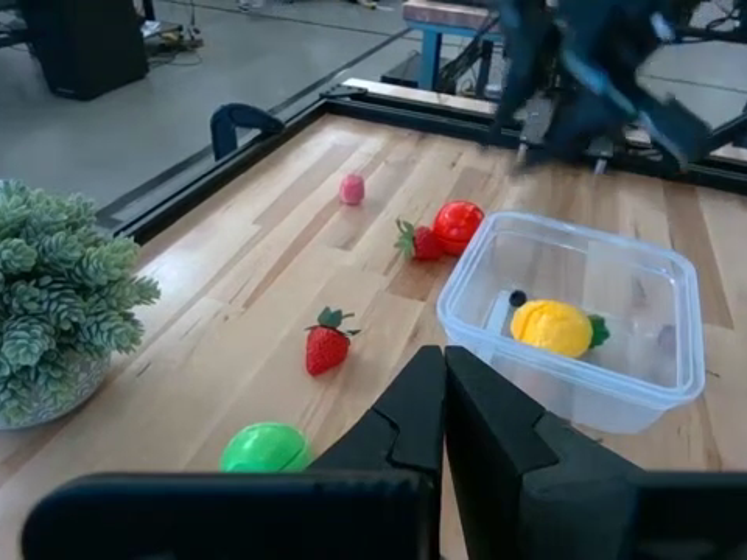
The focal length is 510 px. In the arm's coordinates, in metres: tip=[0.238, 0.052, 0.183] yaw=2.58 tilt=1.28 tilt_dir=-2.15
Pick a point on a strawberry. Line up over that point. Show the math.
Strawberry: pixel (327, 347)
Spot straight below the gripper: below the image
Error right in the image ≈ -0.056 m
Error up in the image ≈ 0.189 m
Image right, in the arm's axes = (cos(yaw), sin(yaw)) = (cos(2.58), sin(2.58)) = (-0.846, 0.533)
Image up, in the arm's axes = (-sin(yaw), cos(yaw)) = (-0.533, -0.846)
Move = error right × image right + error up × image up = -0.056 × (-0.846, 0.533) + 0.189 × (-0.533, -0.846) = (-0.053, -0.190) m
Goal = tip + move = (0.238, 0.052) + (-0.053, -0.190) = (0.185, -0.138) m
Distance to move = √((-0.053)² + (-0.190)²) = 0.197 m
Lined up already (within 0.02 m)? 0.197 ≥ 0.02, so no
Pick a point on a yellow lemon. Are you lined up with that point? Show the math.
Yellow lemon: pixel (551, 325)
Spot straight below the gripper: below the image
Error right in the image ≈ 0.108 m
Error up in the image ≈ 0.205 m
Image right, in the arm's axes = (cos(yaw), sin(yaw)) = (cos(2.58), sin(2.58)) = (-0.846, 0.533)
Image up, in the arm's axes = (-sin(yaw), cos(yaw)) = (-0.533, -0.846)
Move = error right × image right + error up × image up = 0.108 × (-0.846, 0.533) + 0.205 × (-0.533, -0.846) = (-0.201, -0.116) m
Goal = tip + move = (0.238, 0.052) + (-0.201, -0.116) = (0.037, -0.064) m
Distance to move = √((-0.201)² + (-0.116)²) = 0.232 m
Lined up (within 0.02 m)? 0.232 ≥ 0.02, so no
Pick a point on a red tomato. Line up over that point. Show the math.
Red tomato: pixel (458, 217)
Spot straight below the gripper: below the image
Error right in the image ≈ 0.050 m
Error up in the image ≈ 0.351 m
Image right, in the arm's axes = (cos(yaw), sin(yaw)) = (cos(2.58), sin(2.58)) = (-0.846, 0.533)
Image up, in the arm's axes = (-sin(yaw), cos(yaw)) = (-0.533, -0.846)
Move = error right × image right + error up × image up = 0.050 × (-0.846, 0.533) + 0.351 × (-0.533, -0.846) = (-0.229, -0.270) m
Goal = tip + move = (0.238, 0.052) + (-0.229, -0.270) = (0.009, -0.218) m
Distance to move = √((-0.229)² + (-0.270)²) = 0.354 m
Lined up already (within 0.02 m)? 0.354 ≥ 0.02, so no
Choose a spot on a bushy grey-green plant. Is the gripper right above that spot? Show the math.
Bushy grey-green plant: pixel (22, 288)
Spot straight below the gripper: below the image
Error right in the image ≈ -0.202 m
Error up in the image ≈ 0.128 m
Image right, in the arm's axes = (cos(yaw), sin(yaw)) = (cos(2.58), sin(2.58)) = (-0.846, 0.533)
Image up, in the arm's axes = (-sin(yaw), cos(yaw)) = (-0.533, -0.846)
Move = error right × image right + error up × image up = -0.202 × (-0.846, 0.533) + 0.128 × (-0.533, -0.846) = (0.103, -0.216) m
Goal = tip + move = (0.238, 0.052) + (0.103, -0.216) = (0.341, -0.164) m
Distance to move = √(0.103² + (-0.216)²) = 0.239 m
Lined up (within 0.02 m)? 0.239 ≥ 0.02, so no
